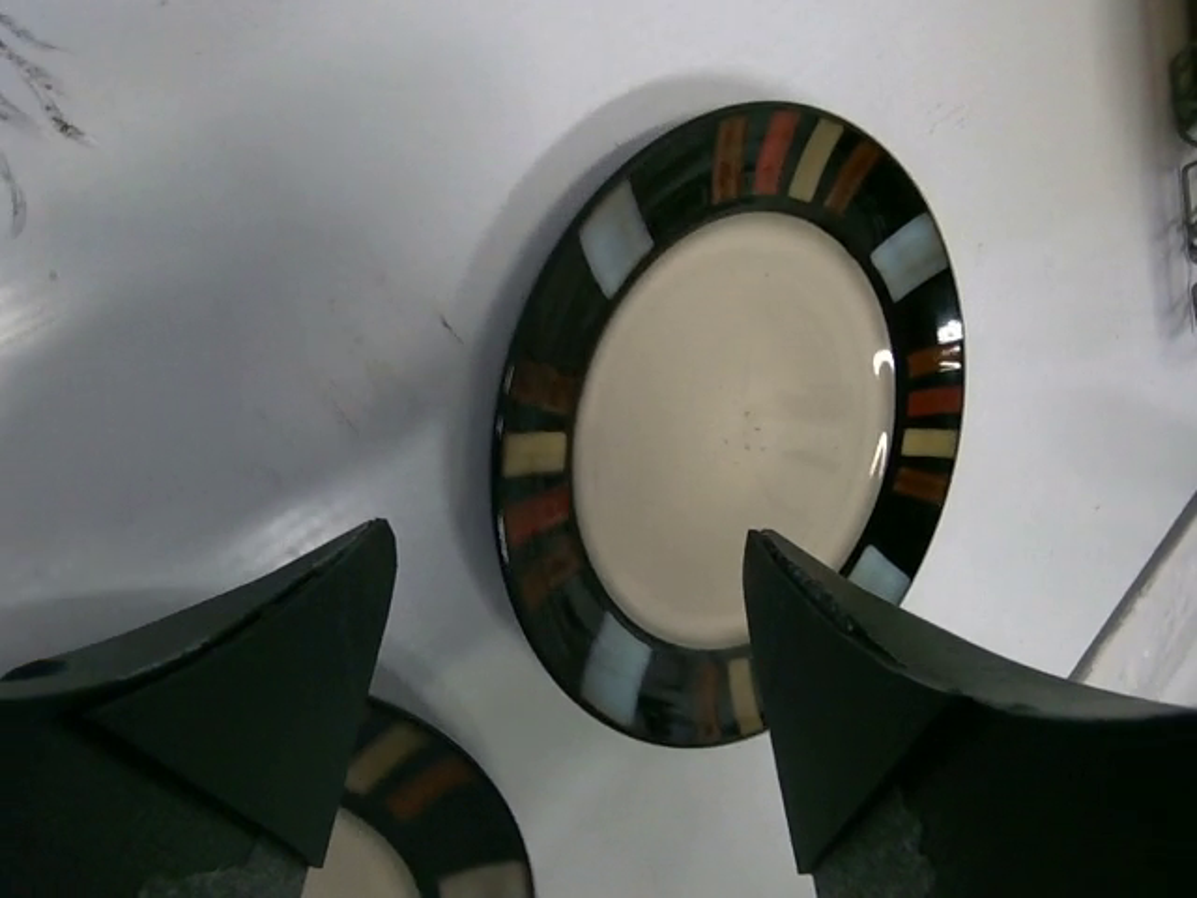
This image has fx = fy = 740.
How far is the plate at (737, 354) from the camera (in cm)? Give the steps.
True size ≈ 21.4 cm
Opposite edges: (657, 741), (798, 105)
Size in pixels = √((798 - 657)² + (741 - 105)²) = 651 px
Depth = focal length × true size / size in pixels = 740 × 21.4 / 651 = 24.3 cm
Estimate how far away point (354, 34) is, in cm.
18.1
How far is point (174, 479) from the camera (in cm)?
17.7
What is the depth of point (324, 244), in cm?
18.6
